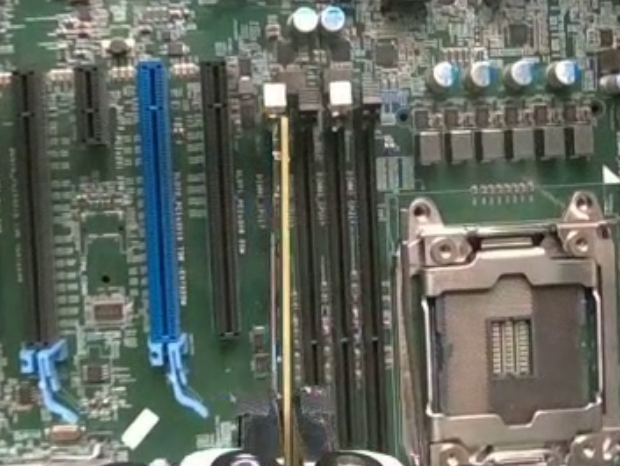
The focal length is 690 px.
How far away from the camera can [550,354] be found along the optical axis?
24.8 centimetres

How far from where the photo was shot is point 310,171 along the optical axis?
0.23 meters

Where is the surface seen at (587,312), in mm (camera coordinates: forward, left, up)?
(249, -94, -27)

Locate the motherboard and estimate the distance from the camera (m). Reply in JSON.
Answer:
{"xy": [97, 278], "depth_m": 0.228}

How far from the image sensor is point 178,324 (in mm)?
228

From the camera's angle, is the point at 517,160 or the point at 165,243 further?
the point at 517,160

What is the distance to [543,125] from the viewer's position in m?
0.24

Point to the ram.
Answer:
(285, 278)

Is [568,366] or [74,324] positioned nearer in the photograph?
[74,324]

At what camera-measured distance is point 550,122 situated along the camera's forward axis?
0.798ft

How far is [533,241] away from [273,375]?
0.324ft

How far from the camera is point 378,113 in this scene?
220 mm

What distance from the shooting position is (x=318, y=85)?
0.23m

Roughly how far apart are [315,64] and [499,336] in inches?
4.40

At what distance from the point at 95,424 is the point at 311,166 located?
0.11 metres

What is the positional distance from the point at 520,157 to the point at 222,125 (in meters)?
0.10

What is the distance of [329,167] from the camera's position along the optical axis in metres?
0.23

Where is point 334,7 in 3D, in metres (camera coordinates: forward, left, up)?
(0.223, -0.008, 0.073)

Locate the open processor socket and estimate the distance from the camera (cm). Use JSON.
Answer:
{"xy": [517, 343], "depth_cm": 24.7}
